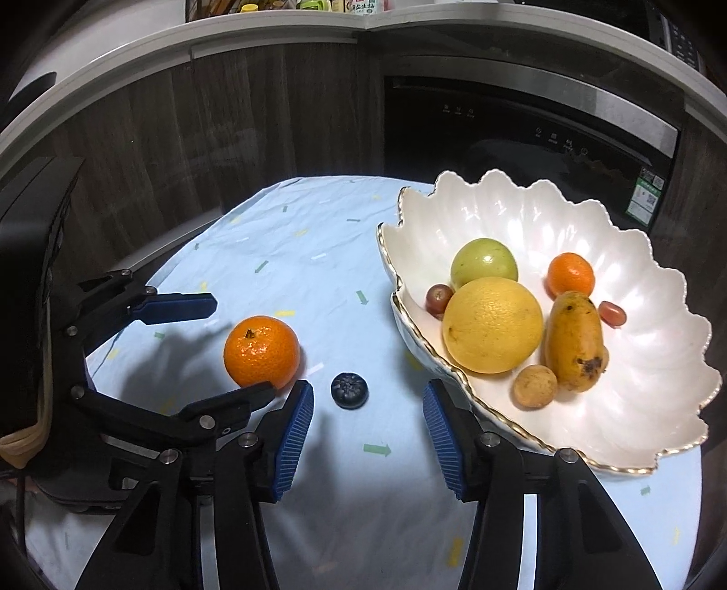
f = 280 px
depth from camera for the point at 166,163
approximately 340 mm
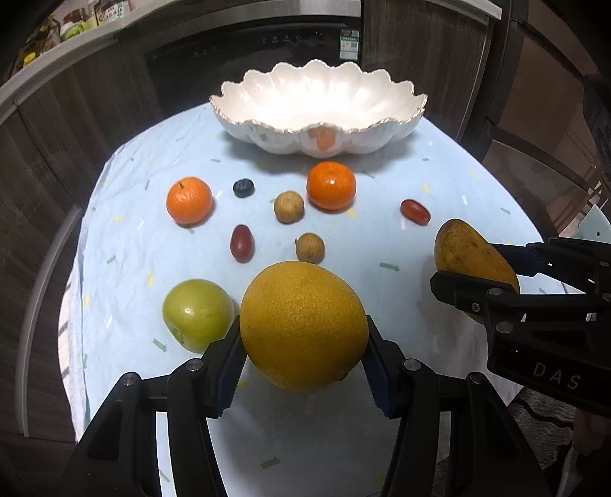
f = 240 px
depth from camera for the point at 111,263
approximately 188 mm
